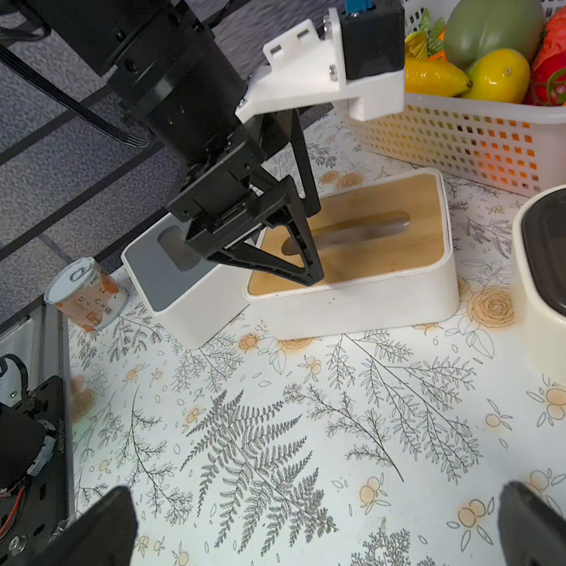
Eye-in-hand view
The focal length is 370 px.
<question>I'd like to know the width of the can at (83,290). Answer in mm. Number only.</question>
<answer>96</answer>
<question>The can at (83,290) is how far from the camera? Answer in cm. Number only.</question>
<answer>47.2</answer>
